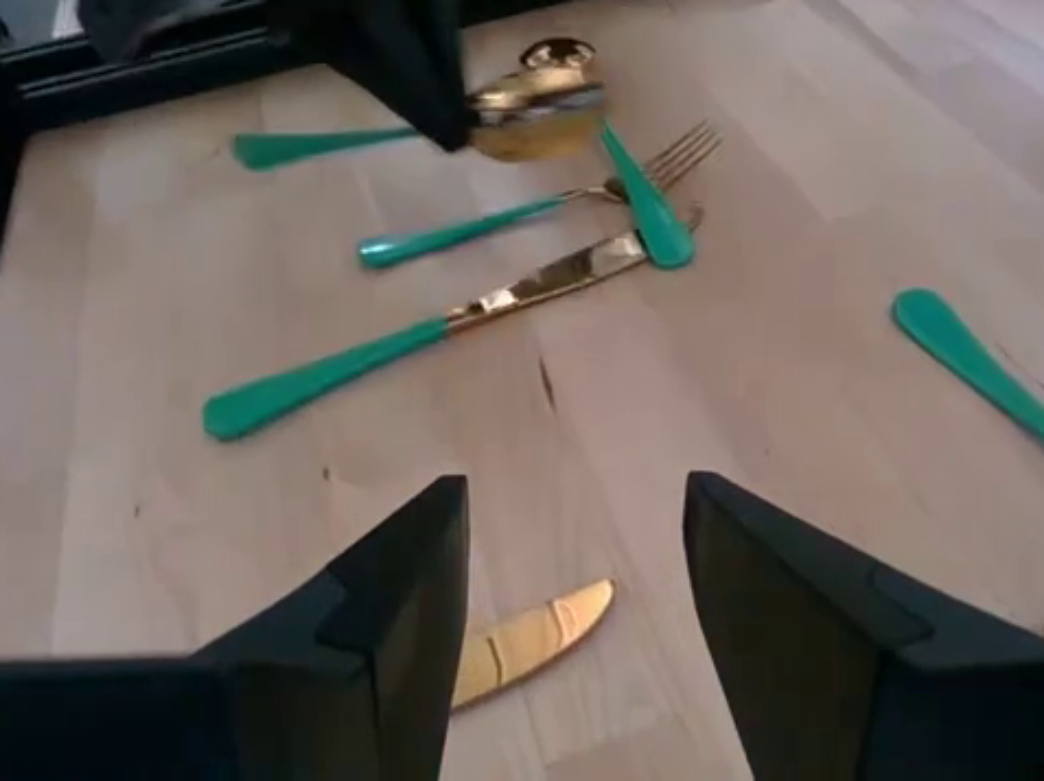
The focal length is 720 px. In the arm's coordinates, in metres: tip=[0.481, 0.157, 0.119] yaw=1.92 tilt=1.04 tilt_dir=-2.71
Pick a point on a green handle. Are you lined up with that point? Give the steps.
Green handle: pixel (239, 410)
Going straight down, the gripper lands at: (614, 713)
Gap right in the image: about -0.134 m
Gap up in the image: about 0.109 m
Image right, in the arm's axes = (cos(yaw), sin(yaw)) = (cos(1.92), sin(1.92)) = (-0.342, 0.940)
Image up, in the arm's axes = (-sin(yaw), cos(yaw)) = (-0.940, -0.342)
Move = gap right * image right + gap up * image up = -0.134 * (-0.342, 0.940) + 0.109 * (-0.940, -0.342) = (-0.057, -0.163) m
Goal = tip + move = (0.481, 0.157) + (-0.057, -0.163) = (0.424, -0.006) m
Distance to move = sqrt((-0.057)^2 + (-0.163)^2) = 0.173 m
Lined up (within 0.02 m)? 0.173 >= 0.02, so no
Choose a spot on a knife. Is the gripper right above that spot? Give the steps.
Knife: pixel (530, 639)
Going straight down, the gripper lands at: (614, 713)
Gap right in the image: about -0.023 m
Gap up in the image: about 0.020 m
Image right, in the arm's axes = (cos(yaw), sin(yaw)) = (cos(1.92), sin(1.92)) = (-0.342, 0.940)
Image up, in the arm's axes = (-sin(yaw), cos(yaw)) = (-0.940, -0.342)
Move = gap right * image right + gap up * image up = -0.023 * (-0.342, 0.940) + 0.020 * (-0.940, -0.342) = (-0.011, -0.028) m
Goal = tip + move = (0.481, 0.157) + (-0.011, -0.028) = (0.470, 0.129) m
Distance to move = sqrt((-0.011)^2 + (-0.028)^2) = 0.030 m
Lined up (within 0.02 m)? 0.030 >= 0.02, so no
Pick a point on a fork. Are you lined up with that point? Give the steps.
Fork: pixel (390, 248)
Going straight down, the gripper lands at: (614, 713)
Gap right in the image: about -0.084 m
Gap up in the image: about 0.197 m
Image right, in the arm's axes = (cos(yaw), sin(yaw)) = (cos(1.92), sin(1.92)) = (-0.342, 0.940)
Image up, in the arm's axes = (-sin(yaw), cos(yaw)) = (-0.940, -0.342)
Move = gap right * image right + gap up * image up = -0.084 * (-0.342, 0.940) + 0.197 * (-0.940, -0.342) = (-0.156, -0.146) m
Goal = tip + move = (0.481, 0.157) + (-0.156, -0.146) = (0.325, 0.011) m
Distance to move = sqrt((-0.156)^2 + (-0.146)^2) = 0.214 m
Lined up (within 0.02 m)? 0.214 >= 0.02, so no
